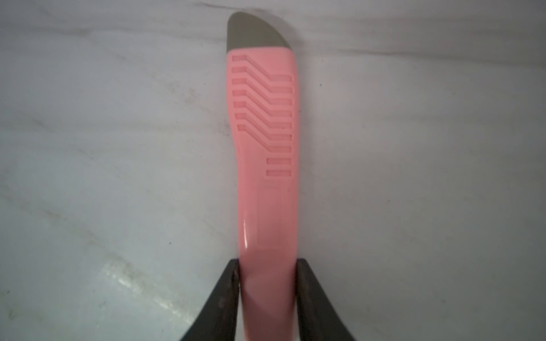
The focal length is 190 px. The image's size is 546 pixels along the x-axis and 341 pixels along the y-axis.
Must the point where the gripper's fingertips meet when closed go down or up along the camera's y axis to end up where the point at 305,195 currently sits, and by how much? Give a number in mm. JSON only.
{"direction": "up", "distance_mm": 35}

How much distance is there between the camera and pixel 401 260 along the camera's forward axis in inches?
3.81

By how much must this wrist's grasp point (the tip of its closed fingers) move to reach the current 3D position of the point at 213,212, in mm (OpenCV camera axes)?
(-28, -27, 4)

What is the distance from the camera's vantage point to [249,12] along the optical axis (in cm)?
10.1

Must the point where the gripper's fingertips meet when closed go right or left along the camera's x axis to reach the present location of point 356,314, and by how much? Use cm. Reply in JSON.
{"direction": "right", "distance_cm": 4.5}

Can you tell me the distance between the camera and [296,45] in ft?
0.329

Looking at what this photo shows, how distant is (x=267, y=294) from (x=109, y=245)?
0.085 metres

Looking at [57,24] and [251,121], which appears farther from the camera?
[57,24]

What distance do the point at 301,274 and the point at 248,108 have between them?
0.229 feet

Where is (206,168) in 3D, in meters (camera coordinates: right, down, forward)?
(-0.032, 0.002, 0.099)

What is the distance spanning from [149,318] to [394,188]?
14.1cm

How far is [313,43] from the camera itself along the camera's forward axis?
0.329ft

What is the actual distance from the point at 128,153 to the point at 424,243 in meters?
0.159

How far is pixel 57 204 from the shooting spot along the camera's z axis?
0.100m

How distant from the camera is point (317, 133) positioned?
0.099 meters

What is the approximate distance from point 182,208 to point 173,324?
0.183 feet

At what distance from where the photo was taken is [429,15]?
0.100 metres

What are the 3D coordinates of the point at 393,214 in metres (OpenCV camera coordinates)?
(0.065, 0.024, 0.097)

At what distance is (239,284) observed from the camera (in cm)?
8.8

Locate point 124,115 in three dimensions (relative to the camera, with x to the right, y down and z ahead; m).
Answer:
(-0.075, -0.024, 0.101)

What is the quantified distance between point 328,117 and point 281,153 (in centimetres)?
3.7

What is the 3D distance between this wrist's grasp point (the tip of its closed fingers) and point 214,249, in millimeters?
29

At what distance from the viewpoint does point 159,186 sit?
10.0 centimetres
